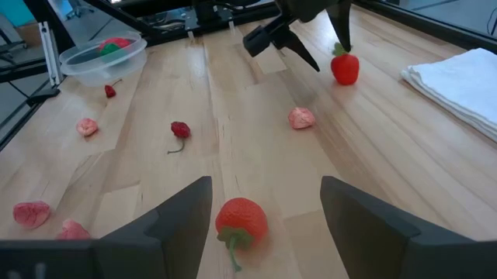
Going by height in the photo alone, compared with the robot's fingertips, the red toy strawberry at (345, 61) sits higher.
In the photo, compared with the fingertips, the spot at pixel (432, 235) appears lower.
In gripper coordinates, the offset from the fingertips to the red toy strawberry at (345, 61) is 123 mm right, 38 mm up and 256 mm forward.
